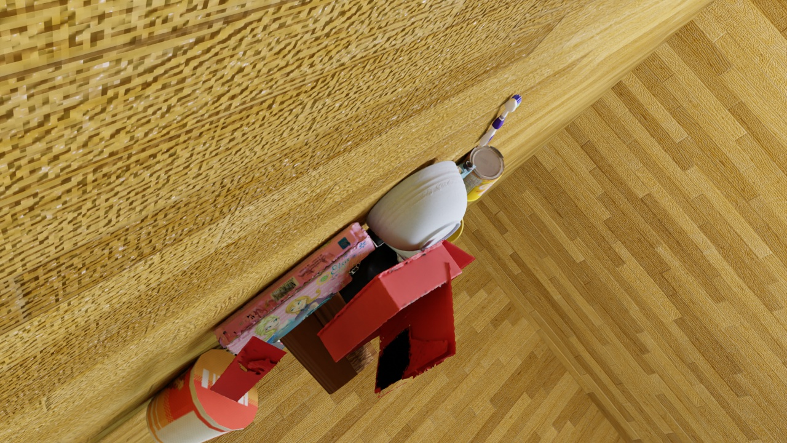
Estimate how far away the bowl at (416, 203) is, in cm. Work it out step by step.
Edges: (368, 227), (463, 180)
Actual size parallel to the image plane: about 14.6 cm
Size in the image = sqrt((463 - 368)^2 + (227 - 180)^2) = 106 px
Focal length: about 560 px
Depth = focal length * actual size / size in the image = 560 * 14.6 / 106 = 77.1 cm
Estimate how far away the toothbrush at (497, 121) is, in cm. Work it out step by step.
Edges: (519, 95), (477, 146)
Actual size parallel to the image plane: about 9.7 cm
Size in the image = sqrt((519 - 477)^2 + (146 - 95)^2) = 66 px
Depth = focal length * actual size / size in the image = 560 * 9.7 / 66 = 82.3 cm
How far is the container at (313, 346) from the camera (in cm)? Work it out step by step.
Edges: (309, 316), (356, 375)
Actual size parallel to the image plane: about 12.3 cm
Size in the image = sqrt((356 - 309)^2 + (375 - 316)^2) = 75 px
Depth = focal length * actual size / size in the image = 560 * 12.3 / 75 = 91.8 cm
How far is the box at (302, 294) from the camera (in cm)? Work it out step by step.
Edges: (227, 349), (369, 239)
Actual size parallel to the image plane: about 23.4 cm
Size in the image = sqrt((369 - 227)^2 + (349 - 239)^2) = 180 px
Depth = focal length * actual size / size in the image = 560 * 23.4 / 180 = 72.8 cm
